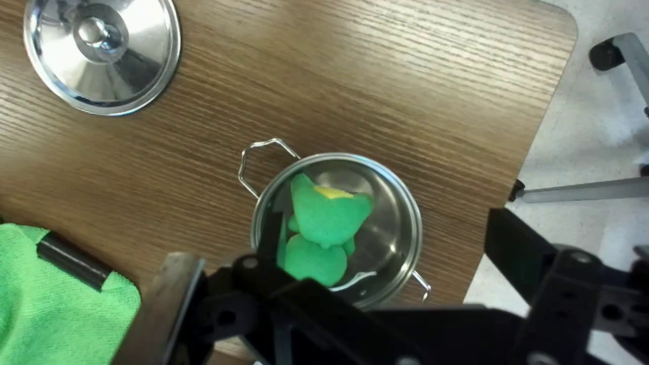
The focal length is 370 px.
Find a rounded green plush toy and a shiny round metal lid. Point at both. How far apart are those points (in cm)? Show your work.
Rounded green plush toy: at (332, 211), depth ≈ 21.9 cm
Shiny round metal lid: at (102, 43), depth ≈ 23.0 cm
Offset in the image plane ≈ 17.5 cm
Depth offset = 23.0 − 21.9 = 1.1 cm
Total distance = √(offset in the image plane² + depth offset²) = √(17.5² + 1.1²) = 17.5 cm
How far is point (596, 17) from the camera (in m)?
0.860
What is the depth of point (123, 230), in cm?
25.6
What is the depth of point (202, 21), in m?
0.231
